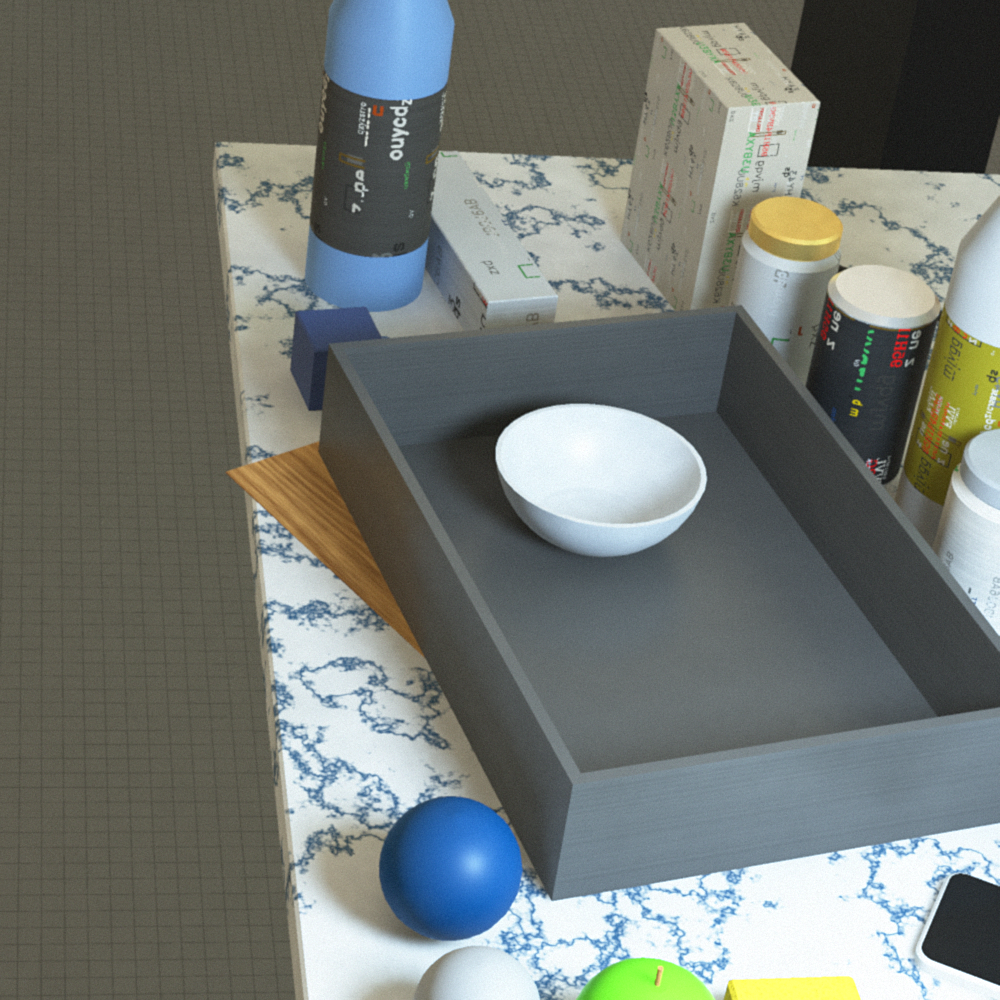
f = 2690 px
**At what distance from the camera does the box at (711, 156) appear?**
Approximately 5.5 feet.

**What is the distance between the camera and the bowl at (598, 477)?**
I'd estimate 5.1 feet.

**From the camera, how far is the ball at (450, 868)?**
About 4.0 feet from the camera.

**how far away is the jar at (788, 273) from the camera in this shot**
Approximately 5.3 feet.

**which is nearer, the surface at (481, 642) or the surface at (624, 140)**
The surface at (481, 642), I think.

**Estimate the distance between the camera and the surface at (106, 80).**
I'd estimate 11.3 feet.

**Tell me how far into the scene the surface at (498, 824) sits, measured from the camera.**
4.1 feet from the camera.

